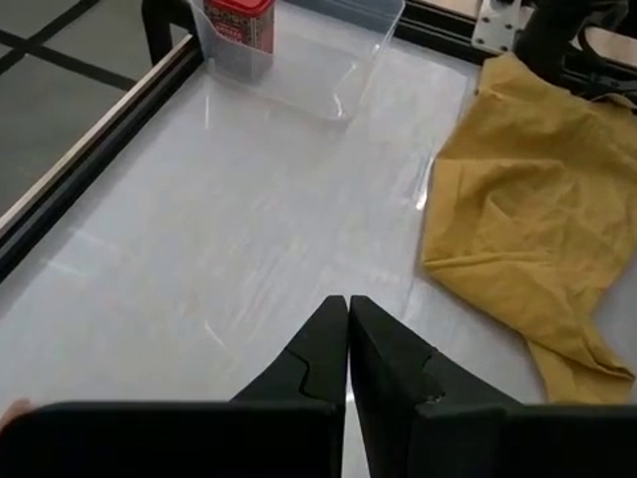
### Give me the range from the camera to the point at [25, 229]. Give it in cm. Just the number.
33.9

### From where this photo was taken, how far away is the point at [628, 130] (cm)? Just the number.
48.1

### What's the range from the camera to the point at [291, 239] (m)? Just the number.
0.376

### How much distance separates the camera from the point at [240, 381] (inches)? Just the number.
12.1

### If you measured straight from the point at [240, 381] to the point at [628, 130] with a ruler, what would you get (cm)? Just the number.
49.1

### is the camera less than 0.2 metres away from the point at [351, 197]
No

